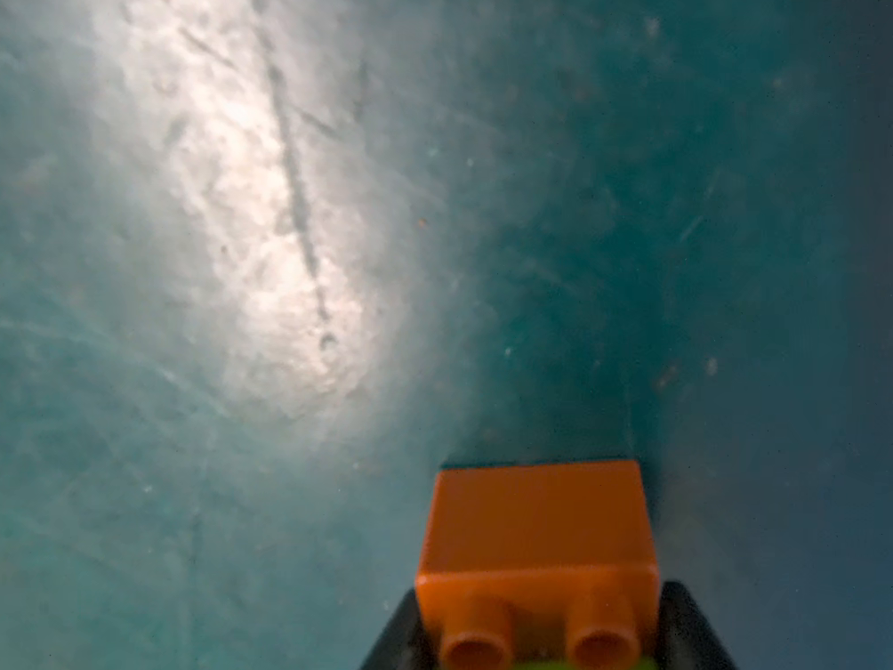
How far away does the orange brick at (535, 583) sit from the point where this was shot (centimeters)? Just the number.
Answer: 7.9
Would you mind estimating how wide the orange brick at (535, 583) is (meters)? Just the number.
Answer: 0.032
